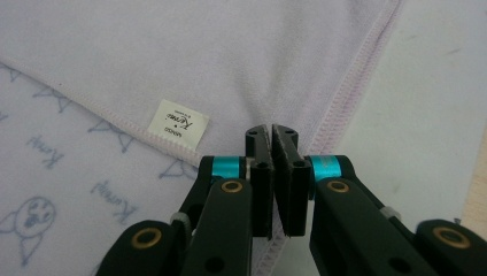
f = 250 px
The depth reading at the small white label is 0.136 m.
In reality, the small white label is 0.021 m wide.
